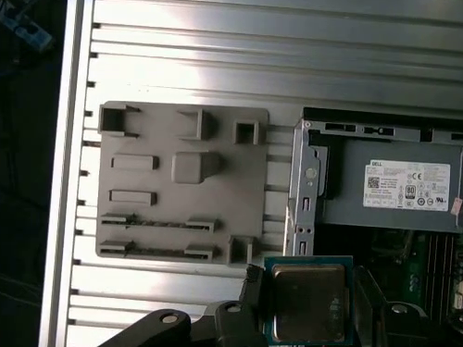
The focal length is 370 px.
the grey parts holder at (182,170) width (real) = 21.5 centimetres.
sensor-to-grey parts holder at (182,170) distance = 34.2 centimetres.
